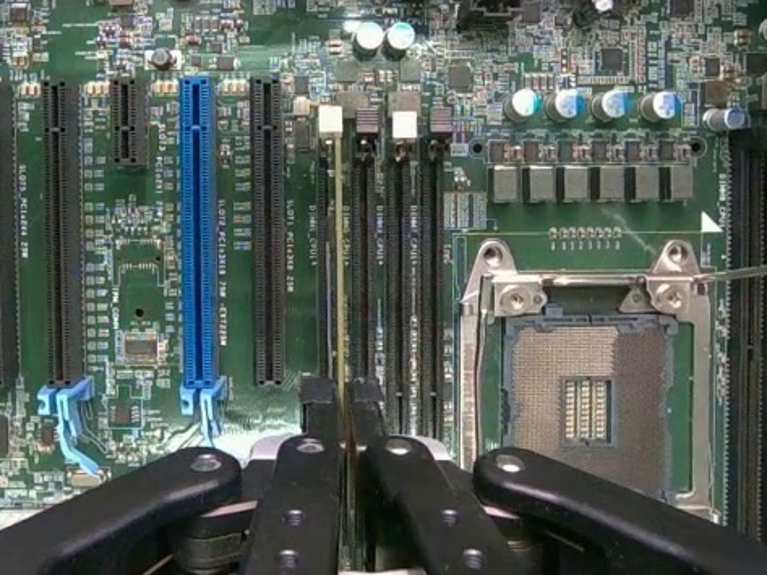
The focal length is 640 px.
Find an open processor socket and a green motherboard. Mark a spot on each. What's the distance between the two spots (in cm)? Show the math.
Open processor socket: at (581, 386), depth ≈ 19.3 cm
Green motherboard: at (145, 269), depth ≈ 19.5 cm
Gap across the image ≈ 13.7 cm
Depth gap = 19.5 − 19.3 = 0.2 cm
Total distance = √(gap across the image² + depth gap²) = √(13.7² + 0.2²) = 13.7 cm
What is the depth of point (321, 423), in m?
0.12
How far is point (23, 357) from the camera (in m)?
0.20
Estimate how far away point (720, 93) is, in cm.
19.0
